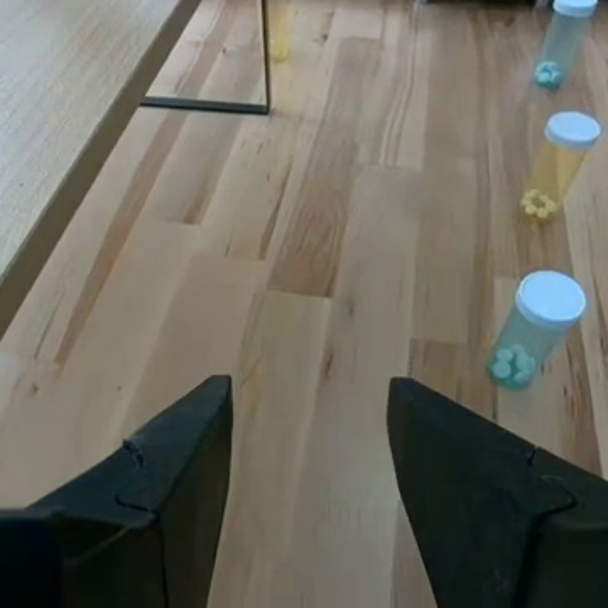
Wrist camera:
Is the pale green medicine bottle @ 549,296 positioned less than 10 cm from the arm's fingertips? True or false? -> False.
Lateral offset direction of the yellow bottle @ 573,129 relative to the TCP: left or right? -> Right.
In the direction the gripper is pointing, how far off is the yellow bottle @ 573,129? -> 0.211 m.
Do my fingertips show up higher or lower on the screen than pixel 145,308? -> Lower.
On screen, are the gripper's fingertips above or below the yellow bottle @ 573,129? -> Below.
